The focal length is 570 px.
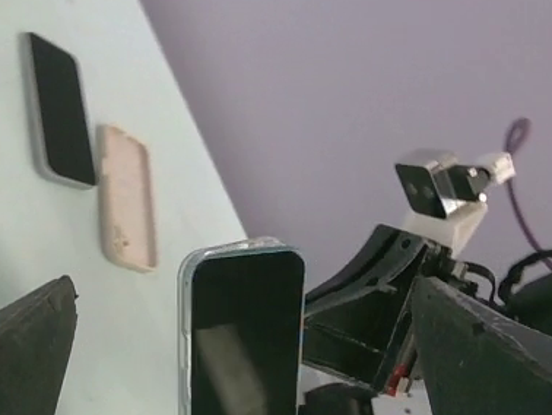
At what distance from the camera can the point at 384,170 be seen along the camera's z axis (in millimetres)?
874

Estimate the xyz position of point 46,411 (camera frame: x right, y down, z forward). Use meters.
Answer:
(-0.051, 0.045, 0.123)

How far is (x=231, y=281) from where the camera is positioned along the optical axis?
312 mm

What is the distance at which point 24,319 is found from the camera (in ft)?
0.368

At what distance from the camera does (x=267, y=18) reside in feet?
2.722

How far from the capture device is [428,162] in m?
0.382

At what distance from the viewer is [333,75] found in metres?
0.840

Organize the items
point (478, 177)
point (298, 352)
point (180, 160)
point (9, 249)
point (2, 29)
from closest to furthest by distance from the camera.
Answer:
point (298, 352)
point (478, 177)
point (9, 249)
point (2, 29)
point (180, 160)

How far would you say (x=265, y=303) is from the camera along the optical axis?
32.6 cm

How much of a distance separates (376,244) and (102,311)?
257 millimetres

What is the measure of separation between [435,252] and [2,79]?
375 mm

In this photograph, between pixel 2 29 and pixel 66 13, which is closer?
pixel 2 29

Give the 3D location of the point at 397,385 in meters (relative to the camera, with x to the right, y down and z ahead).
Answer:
(0.075, 0.110, 0.355)

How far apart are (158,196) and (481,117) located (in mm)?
471

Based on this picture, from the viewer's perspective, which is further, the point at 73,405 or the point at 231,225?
the point at 231,225

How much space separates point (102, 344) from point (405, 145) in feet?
1.783

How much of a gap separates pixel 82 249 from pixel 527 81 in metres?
0.629

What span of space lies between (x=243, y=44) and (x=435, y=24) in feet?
0.898

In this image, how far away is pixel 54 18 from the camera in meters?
0.574

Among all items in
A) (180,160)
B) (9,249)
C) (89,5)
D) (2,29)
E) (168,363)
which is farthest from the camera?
(180,160)

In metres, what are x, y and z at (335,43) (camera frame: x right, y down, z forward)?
(0.084, -0.235, 0.825)

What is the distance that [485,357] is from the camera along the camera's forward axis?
0.102m
